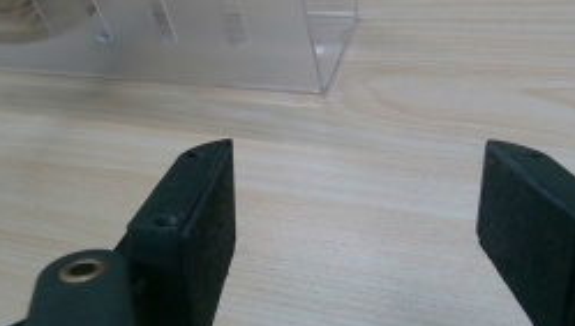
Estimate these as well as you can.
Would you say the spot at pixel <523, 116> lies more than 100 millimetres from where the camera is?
yes
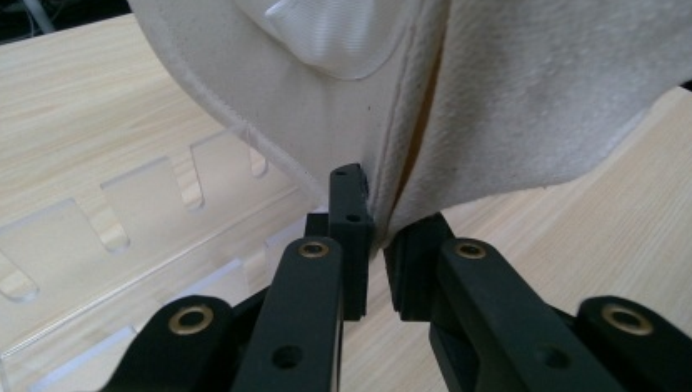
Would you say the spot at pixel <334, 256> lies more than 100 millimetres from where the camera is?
no
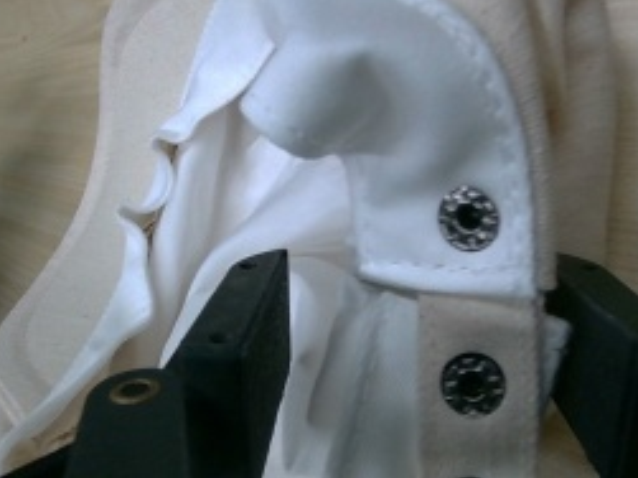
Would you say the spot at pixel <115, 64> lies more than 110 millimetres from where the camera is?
yes
